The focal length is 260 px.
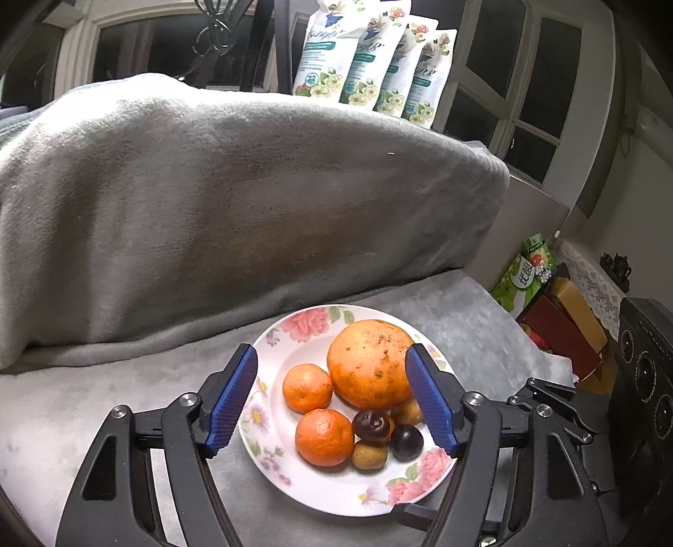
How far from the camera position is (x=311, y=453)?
13.4cm

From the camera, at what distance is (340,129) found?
161 mm

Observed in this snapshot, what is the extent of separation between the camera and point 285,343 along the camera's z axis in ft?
0.663

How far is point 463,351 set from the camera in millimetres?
262

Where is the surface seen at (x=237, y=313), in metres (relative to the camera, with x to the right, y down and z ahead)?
(-0.088, 0.031, 0.227)

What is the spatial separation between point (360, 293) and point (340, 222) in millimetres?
114

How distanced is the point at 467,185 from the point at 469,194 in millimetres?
18

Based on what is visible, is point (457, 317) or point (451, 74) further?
point (451, 74)

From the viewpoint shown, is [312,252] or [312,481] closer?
[312,481]

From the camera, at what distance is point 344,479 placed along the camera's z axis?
13.5 cm

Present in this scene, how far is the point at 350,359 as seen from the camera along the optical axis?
0.169 meters

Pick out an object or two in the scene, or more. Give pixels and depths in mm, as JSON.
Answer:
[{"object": "big pitted orange", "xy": [370, 364], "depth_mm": 164}, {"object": "floral plate", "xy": [295, 337], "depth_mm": 209}, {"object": "soft grey fleece blanket", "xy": [210, 219], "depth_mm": 149}]

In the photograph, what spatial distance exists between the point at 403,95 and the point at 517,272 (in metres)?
0.560

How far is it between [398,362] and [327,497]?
10.2 centimetres

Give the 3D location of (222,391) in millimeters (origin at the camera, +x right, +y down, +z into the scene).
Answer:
(-38, 39, 79)

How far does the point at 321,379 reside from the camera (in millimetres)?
170

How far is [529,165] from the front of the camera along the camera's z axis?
4.209 feet

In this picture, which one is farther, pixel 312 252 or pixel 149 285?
pixel 312 252
